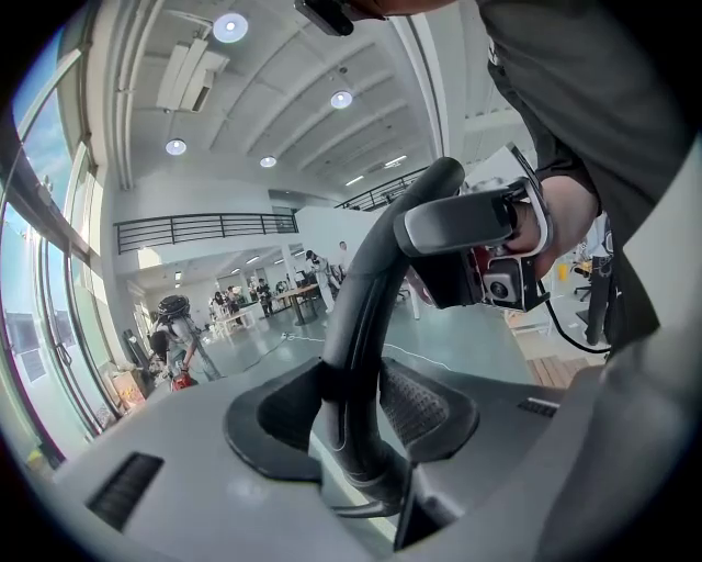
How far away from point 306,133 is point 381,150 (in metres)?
3.764

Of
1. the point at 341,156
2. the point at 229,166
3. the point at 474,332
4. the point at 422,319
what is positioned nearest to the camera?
the point at 474,332

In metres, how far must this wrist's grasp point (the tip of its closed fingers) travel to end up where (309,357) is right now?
2.226

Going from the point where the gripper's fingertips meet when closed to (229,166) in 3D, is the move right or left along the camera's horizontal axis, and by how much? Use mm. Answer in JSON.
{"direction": "left", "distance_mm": 4377}

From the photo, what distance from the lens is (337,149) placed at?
6.294 metres

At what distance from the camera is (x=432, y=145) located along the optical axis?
18.169ft

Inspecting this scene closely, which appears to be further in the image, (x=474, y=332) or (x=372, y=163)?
(x=372, y=163)

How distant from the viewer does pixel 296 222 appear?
6690mm

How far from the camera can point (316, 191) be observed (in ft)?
26.891

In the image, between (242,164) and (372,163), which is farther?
(372,163)

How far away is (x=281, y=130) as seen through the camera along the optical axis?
4.396 metres

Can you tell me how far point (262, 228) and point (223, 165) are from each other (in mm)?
2813

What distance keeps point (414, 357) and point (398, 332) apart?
2.065ft

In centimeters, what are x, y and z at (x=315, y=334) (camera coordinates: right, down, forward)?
(-62.6, 97.7, 281.2)

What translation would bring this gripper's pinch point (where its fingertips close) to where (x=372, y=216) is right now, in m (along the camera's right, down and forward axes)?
(0.667, -2.008, 4.899)

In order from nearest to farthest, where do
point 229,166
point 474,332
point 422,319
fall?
point 474,332
point 422,319
point 229,166

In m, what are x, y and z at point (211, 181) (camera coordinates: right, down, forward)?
(-4.612, -3.218, 4.044)

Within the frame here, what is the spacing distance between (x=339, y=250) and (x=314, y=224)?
1512 mm

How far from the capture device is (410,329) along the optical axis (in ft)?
6.862

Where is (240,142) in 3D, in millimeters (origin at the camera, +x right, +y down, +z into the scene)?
(-3882, -4833, 4208)

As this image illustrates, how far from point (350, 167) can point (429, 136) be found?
4.239 meters

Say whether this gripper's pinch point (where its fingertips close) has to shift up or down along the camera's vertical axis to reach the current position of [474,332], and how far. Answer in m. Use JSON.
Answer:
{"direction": "down", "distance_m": 0.536}

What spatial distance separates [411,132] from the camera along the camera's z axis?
18.628 ft

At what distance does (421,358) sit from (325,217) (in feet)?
18.242

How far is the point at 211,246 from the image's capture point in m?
3.959

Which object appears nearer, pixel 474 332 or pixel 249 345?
pixel 474 332

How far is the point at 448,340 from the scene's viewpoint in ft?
5.185
